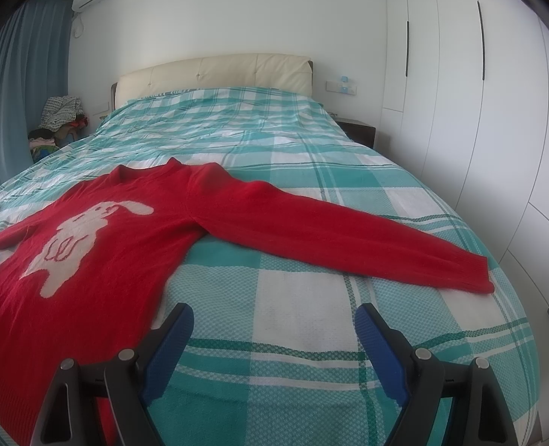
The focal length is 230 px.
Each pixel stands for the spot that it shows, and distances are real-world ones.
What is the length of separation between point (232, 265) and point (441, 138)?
1340 millimetres

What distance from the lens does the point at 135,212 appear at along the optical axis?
285mm

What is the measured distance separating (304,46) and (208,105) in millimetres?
930

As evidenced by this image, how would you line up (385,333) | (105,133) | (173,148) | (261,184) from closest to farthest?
(385,333), (261,184), (173,148), (105,133)

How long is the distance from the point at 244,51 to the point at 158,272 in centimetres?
190.6

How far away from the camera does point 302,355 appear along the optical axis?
5.19 inches

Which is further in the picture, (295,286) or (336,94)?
(336,94)

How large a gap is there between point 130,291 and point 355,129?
1646 mm

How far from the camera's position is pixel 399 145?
1489 mm

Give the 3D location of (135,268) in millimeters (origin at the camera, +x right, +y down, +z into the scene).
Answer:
(-128, 39, 183)

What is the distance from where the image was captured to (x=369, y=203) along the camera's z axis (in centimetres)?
29.3

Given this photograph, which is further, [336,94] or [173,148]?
[336,94]

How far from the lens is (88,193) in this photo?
0.34m

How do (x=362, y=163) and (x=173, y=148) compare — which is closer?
(x=362, y=163)

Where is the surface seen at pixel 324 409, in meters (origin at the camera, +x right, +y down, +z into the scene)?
(0.030, 0.106, 0.099)

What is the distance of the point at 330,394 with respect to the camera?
0.11m

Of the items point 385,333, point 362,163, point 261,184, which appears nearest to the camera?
point 385,333

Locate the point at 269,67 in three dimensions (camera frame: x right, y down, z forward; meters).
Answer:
(-0.034, -1.136, 1.413)

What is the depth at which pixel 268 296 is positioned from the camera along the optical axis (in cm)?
17.4

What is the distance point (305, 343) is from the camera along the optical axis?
0.14 metres

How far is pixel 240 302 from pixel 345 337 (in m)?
0.08

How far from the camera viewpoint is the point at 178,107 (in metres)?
1.31

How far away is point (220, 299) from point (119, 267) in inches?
4.32
